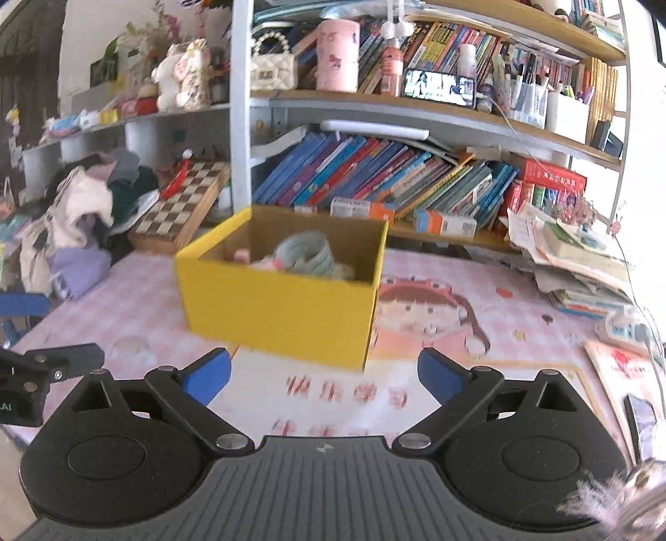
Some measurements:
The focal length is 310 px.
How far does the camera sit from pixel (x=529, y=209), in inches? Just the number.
25.0
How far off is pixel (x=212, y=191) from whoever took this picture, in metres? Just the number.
0.686
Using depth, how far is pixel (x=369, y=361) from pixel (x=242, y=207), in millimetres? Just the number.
492
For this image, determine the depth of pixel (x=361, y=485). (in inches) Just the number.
1.7
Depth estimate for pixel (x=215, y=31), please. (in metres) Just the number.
0.670
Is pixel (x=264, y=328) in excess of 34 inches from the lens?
no
